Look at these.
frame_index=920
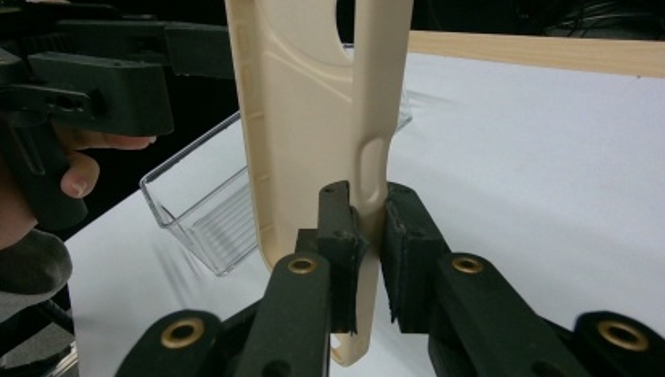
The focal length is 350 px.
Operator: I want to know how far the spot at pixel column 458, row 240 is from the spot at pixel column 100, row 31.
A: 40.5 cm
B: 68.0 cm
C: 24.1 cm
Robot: C
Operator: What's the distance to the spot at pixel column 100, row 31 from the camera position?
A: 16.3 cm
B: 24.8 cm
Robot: A
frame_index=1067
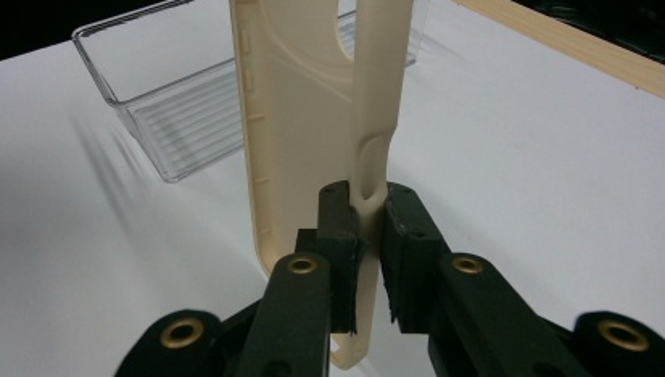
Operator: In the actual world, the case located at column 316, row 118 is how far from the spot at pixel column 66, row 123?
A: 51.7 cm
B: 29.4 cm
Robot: B
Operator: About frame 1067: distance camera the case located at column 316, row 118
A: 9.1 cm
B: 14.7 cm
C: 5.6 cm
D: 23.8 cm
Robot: A
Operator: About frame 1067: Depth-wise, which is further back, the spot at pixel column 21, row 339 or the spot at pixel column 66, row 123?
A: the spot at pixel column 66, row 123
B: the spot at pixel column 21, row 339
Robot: A
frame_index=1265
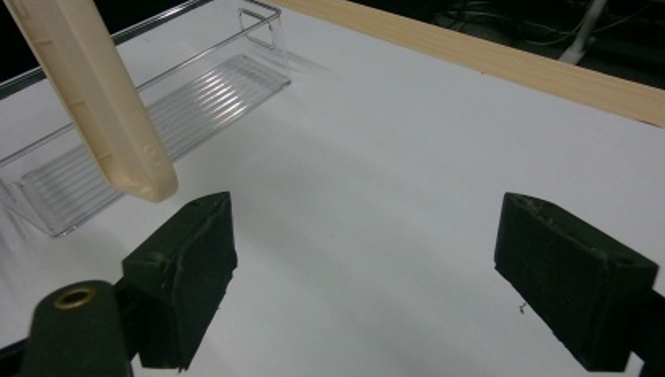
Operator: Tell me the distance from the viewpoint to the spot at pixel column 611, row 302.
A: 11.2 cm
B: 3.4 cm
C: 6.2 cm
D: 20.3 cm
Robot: C
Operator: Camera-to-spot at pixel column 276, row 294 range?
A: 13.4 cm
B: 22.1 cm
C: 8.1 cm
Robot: B
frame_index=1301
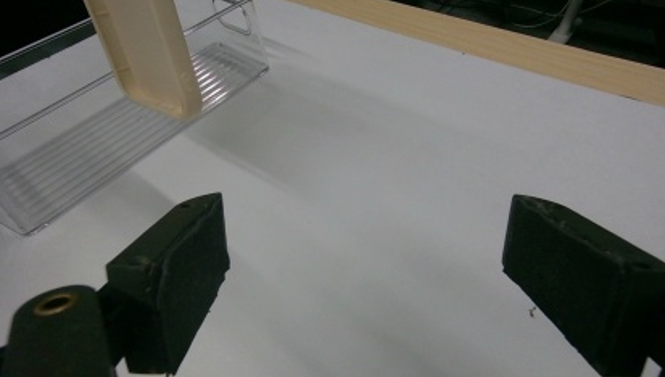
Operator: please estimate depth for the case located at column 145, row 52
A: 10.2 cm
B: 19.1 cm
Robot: B
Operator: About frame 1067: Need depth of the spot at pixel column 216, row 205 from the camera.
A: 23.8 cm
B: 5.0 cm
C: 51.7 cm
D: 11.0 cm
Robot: A
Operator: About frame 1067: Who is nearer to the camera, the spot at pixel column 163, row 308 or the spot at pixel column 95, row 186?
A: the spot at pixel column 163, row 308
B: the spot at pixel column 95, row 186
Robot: A
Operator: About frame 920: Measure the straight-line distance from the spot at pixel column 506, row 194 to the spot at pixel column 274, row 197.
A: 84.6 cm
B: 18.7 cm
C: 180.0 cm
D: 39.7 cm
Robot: B
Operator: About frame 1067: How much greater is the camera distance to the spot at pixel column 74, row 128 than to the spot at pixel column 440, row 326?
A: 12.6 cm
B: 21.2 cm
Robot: B
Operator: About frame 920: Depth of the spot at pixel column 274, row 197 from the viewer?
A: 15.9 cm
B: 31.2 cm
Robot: A
